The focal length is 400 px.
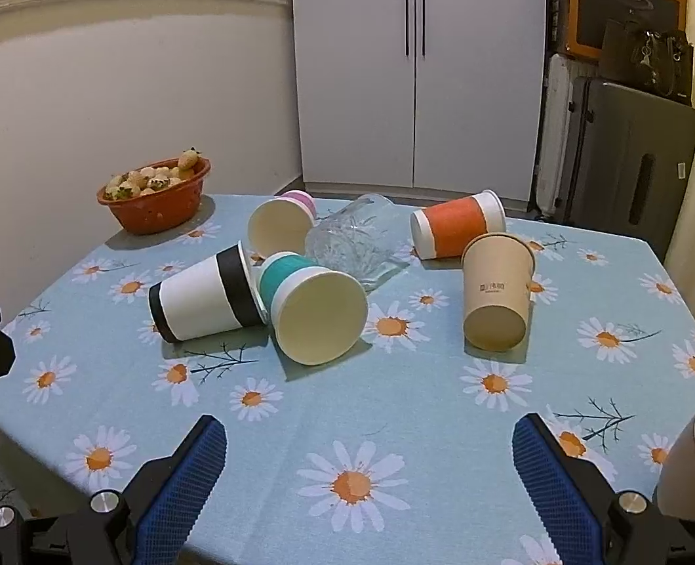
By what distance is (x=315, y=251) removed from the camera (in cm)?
38.7

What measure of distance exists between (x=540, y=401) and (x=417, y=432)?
0.321 ft

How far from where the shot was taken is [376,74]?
1481 mm

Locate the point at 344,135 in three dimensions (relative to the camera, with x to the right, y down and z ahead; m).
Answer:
(-0.017, -0.635, 1.660)

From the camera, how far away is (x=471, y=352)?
31.4 centimetres

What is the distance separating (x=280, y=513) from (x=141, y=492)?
159 mm

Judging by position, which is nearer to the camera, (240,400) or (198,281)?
(240,400)

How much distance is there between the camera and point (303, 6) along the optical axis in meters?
1.39

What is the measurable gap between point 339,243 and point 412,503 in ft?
0.79

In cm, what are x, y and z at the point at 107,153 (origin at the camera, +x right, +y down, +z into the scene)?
(-56.4, -31.1, 79.1)

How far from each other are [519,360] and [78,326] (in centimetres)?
44.2

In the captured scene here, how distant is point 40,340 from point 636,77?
1400mm

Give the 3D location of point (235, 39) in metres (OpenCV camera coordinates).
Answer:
(-0.390, -0.841, 1.169)

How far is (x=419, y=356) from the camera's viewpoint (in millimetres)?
314

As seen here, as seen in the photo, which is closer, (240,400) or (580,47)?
(240,400)

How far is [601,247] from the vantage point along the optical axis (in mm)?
458

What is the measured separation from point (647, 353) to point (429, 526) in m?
0.26

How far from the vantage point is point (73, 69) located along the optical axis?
622 mm

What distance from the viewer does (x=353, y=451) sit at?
242 mm

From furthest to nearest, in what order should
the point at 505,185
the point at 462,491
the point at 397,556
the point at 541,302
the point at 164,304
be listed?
the point at 505,185 → the point at 541,302 → the point at 164,304 → the point at 462,491 → the point at 397,556

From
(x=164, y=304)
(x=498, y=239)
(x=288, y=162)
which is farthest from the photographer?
(x=288, y=162)

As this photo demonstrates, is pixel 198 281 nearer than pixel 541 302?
Yes

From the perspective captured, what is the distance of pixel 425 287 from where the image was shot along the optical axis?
1.306ft
